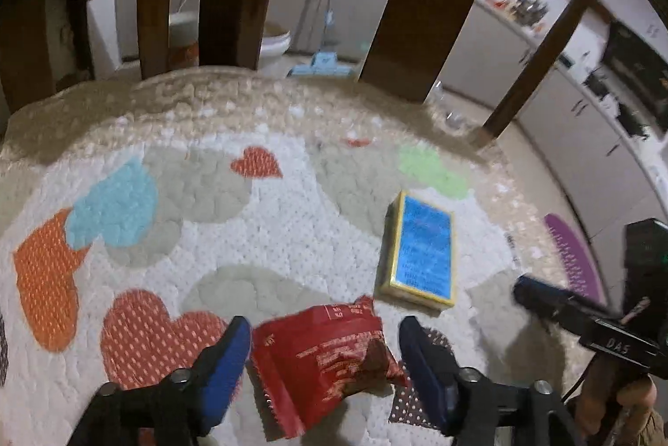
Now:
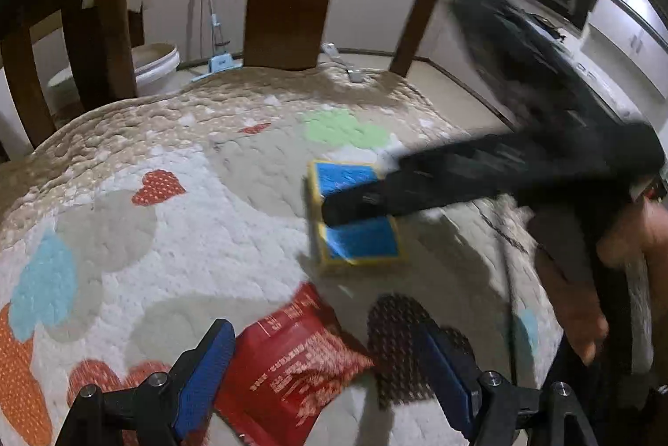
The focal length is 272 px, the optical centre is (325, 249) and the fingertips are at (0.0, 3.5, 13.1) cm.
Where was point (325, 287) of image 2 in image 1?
[380, 303]
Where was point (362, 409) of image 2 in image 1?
[374, 415]
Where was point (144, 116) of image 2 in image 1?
[257, 92]
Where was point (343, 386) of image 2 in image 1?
[372, 382]
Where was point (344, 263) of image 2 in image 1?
[403, 288]
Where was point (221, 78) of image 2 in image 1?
[335, 82]
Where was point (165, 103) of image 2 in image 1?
[280, 87]
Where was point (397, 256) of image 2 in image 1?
[448, 300]
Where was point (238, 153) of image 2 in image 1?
[336, 159]
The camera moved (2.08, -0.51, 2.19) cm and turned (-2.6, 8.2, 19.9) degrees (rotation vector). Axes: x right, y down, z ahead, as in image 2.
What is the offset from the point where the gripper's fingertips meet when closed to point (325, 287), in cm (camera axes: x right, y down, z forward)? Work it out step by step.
In image 1: (380, 303)
Lens distortion: too large to triangulate
Estimated depth ≈ 16.3 cm
Right of the camera = (x − centre x) × depth / focal length = (325 − 325) × 16.3 / 272 = 0.0 cm
Down from the camera = (y − centre y) × depth / focal length = (287 − 249) × 16.3 / 272 = 2.3 cm
Offset = (right, down, depth) − fingertips = (0.0, 2.3, 16.3) − (0.0, 3.5, 13.1) = (0.0, -1.2, 3.2) cm
Is that point where the fingertips would close? no
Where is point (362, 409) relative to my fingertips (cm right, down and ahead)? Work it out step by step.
In image 1: (374, 415)
Lens distortion: noticeable, but triangulation still works here
Corrected for the turn = (374, 415) rotated by (2.6, -8.2, -19.9) degrees = (383, 376)
Shift in y = 376 − 409 = -33 px
Pixels from centre = 376 − 249 = 127 px
Depth = (focal length × move down − pixels from centre × move ahead) / shift = (272 × (-0.51) − 127 × 2.19) / (-33) = (-138.72 − 278.13) / (-33) = -416.85 / (-33) = 12.6 cm
Right of the camera ≈ 2.0 cm
Down from the camera ≈ 8.5 cm
Offset = (right, down, depth) − fingertips = (2.0, 8.5, 12.6) − (0.0, 3.5, 13.1) = (2.0, 5.0, -0.5) cm
Is that point where the fingertips would close? no
